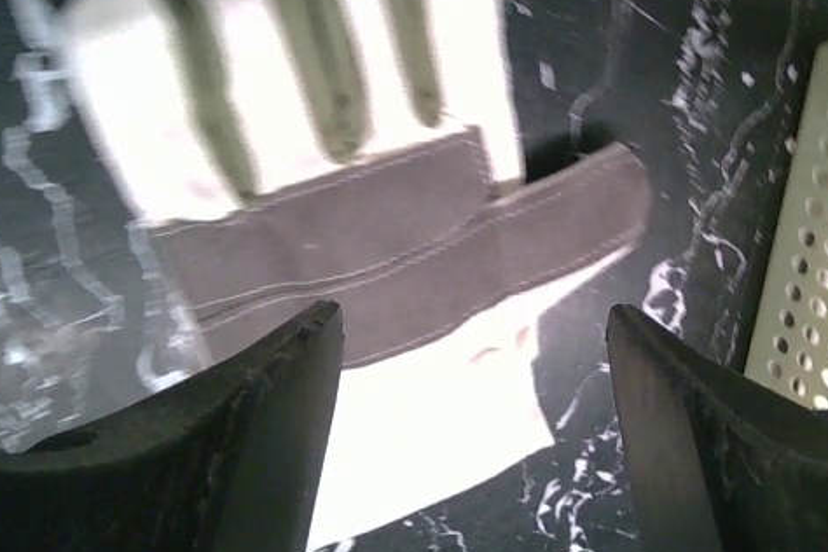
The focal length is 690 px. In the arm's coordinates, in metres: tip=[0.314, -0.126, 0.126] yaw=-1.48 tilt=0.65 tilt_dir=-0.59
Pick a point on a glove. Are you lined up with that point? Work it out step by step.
Glove: pixel (299, 119)
Spot straight below the gripper: (349, 185)
Offset right in the image ≈ -0.015 m
Offset up in the image ≈ 0.024 m
Image right, in the arm's axes = (cos(yaw), sin(yaw)) = (cos(-1.48), sin(-1.48)) = (0.091, -0.996)
Image up, in the arm's axes = (-sin(yaw), cos(yaw)) = (0.996, 0.091)
Move = offset right × image right + offset up × image up = -0.015 × (0.091, -0.996) + 0.024 × (0.996, 0.091) = (0.023, 0.017) m
Target = tip + move = (0.314, -0.126) + (0.023, 0.017) = (0.337, -0.109) m
Distance to move = √(0.023² + 0.017²) = 0.029 m
Lined up (within 0.02 m)? 0.029 ≥ 0.02, so no
